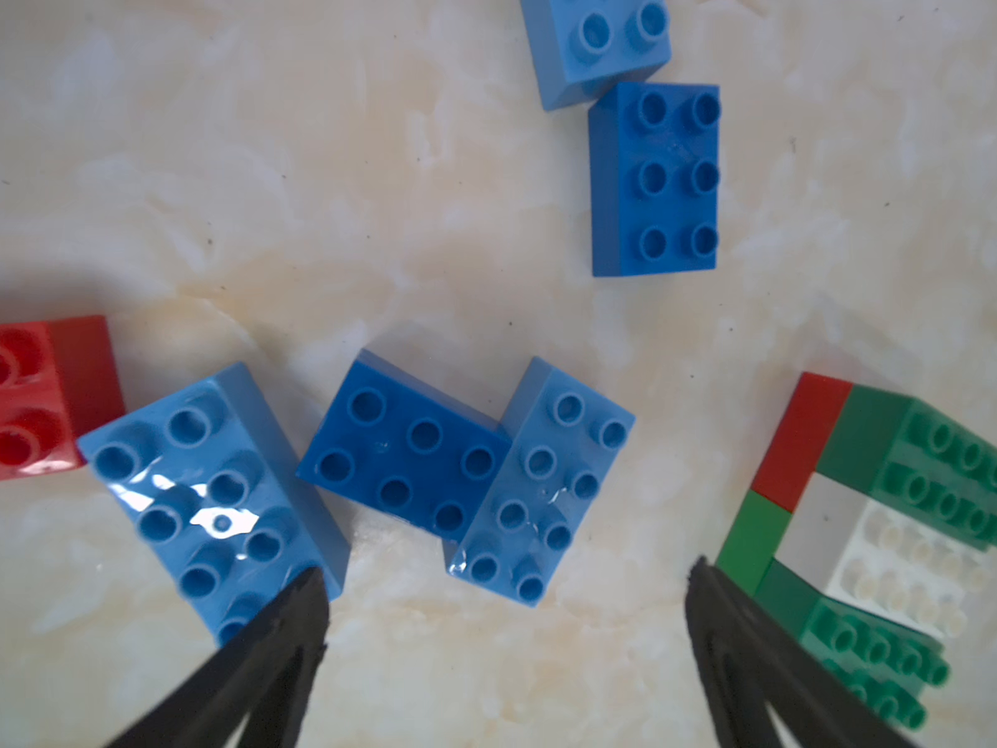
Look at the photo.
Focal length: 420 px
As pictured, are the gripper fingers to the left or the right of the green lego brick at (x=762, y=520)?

left

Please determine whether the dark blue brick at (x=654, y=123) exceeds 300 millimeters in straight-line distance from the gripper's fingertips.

no

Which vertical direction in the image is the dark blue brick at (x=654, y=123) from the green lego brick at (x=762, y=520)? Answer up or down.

up

